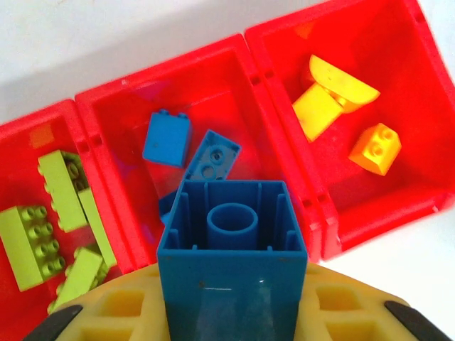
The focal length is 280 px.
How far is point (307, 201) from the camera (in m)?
0.18
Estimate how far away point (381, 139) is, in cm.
22.9
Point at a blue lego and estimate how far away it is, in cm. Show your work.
Position in the image: (232, 256)
Edge pixels: (158, 260), (306, 260)
Span in the image = 306 - 158 = 148 px
True span ~ 3.1 cm
Distance = focal length * true span / span in the image = 280 * 3.1 / 148 = 5.9 cm
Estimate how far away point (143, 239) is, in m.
0.18
